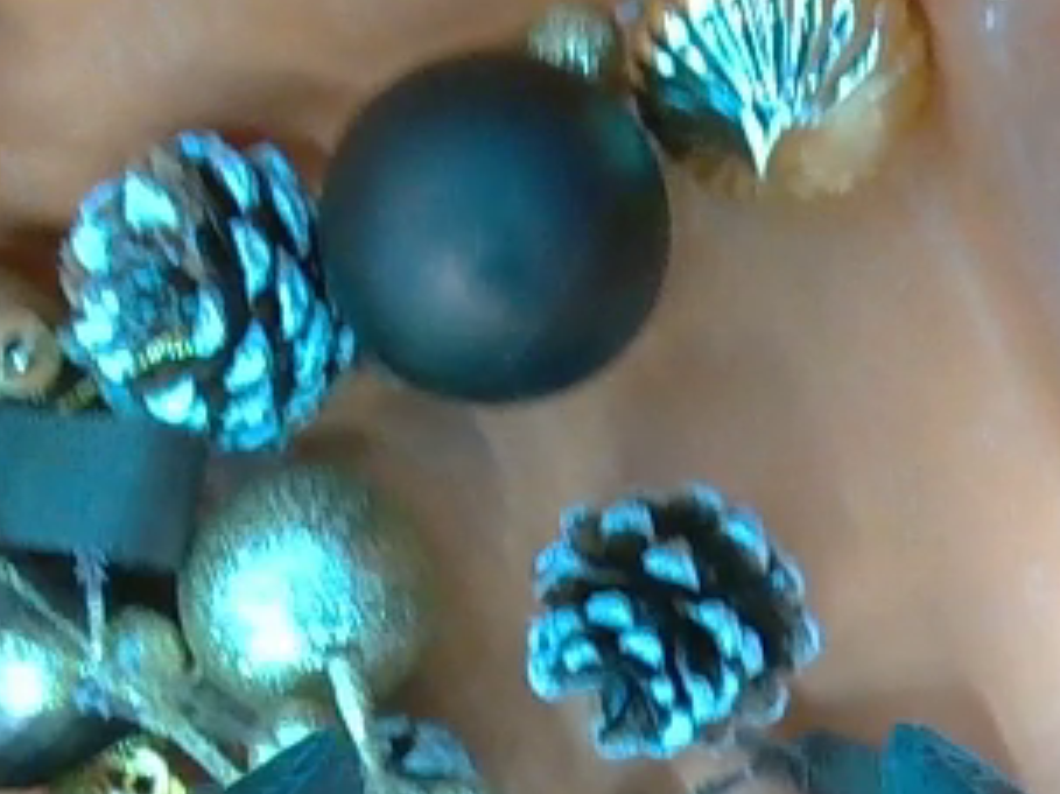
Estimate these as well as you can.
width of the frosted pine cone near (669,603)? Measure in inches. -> Close to 1.6 inches.
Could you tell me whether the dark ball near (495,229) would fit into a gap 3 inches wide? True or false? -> true
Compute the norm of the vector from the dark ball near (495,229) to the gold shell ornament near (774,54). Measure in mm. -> It comes to 42 millimetres.
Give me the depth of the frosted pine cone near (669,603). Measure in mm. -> I'd say 185 millimetres.
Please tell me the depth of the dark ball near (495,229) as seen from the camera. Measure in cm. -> It's roughly 17.1 centimetres from the lens.
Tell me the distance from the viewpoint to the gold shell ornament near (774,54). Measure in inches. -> 6.8 inches or so.
